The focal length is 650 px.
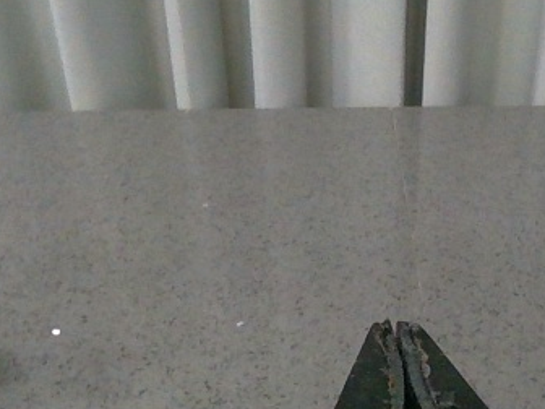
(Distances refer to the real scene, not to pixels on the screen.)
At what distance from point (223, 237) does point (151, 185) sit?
0.107 m

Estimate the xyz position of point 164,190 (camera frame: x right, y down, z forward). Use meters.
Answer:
(-0.086, -0.011, 0.532)

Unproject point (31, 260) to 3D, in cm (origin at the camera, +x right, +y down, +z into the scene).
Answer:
(-16.5, 3.8, 45.7)

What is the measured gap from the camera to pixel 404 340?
9.0 centimetres

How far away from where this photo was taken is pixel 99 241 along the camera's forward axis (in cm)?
47.2

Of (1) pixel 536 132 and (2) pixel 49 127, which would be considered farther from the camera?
(2) pixel 49 127

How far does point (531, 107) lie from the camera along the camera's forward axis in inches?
25.29

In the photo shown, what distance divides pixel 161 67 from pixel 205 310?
39.8cm

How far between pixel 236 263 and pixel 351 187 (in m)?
0.131

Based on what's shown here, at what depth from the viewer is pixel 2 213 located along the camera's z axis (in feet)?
1.691

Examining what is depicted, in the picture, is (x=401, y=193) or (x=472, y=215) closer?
(x=472, y=215)

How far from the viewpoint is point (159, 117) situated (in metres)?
0.664

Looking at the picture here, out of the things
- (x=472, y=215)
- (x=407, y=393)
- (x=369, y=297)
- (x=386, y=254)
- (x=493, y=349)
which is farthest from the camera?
(x=472, y=215)

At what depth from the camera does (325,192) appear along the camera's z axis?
513 millimetres

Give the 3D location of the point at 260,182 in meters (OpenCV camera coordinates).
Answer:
(-0.009, -0.018, 0.535)

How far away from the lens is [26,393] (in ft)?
1.142

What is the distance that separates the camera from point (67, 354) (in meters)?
0.372

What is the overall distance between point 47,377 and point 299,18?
0.433m

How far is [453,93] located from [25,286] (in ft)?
1.477

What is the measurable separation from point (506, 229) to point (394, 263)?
0.092 m

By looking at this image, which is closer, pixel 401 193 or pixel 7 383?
pixel 7 383

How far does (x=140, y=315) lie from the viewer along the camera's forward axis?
396mm

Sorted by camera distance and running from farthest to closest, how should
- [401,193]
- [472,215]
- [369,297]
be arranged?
[401,193]
[472,215]
[369,297]
